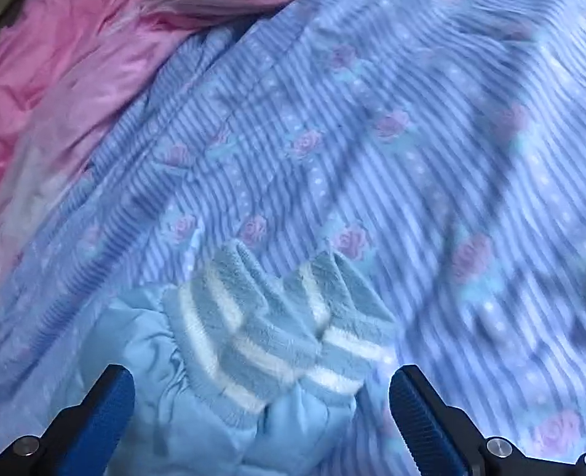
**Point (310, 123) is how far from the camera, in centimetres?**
Roughly 23.0 cm.

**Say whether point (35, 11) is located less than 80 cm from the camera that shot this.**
yes

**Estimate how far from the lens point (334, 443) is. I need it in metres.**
About 0.140 m from the camera.

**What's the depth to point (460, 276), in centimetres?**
Roughly 14.5 cm.

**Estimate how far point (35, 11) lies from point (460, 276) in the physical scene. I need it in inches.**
I'd say 28.4 in.

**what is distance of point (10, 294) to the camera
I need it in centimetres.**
38.7 cm.

